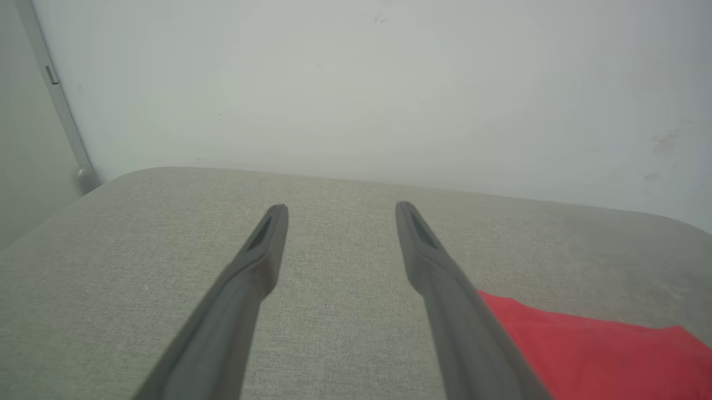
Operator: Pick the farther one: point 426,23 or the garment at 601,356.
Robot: point 426,23
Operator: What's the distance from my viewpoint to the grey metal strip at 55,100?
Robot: 55.7 cm
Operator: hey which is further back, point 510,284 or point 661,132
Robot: point 661,132
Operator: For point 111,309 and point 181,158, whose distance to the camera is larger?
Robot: point 181,158
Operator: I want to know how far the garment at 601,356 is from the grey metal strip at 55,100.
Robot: 96.3 cm
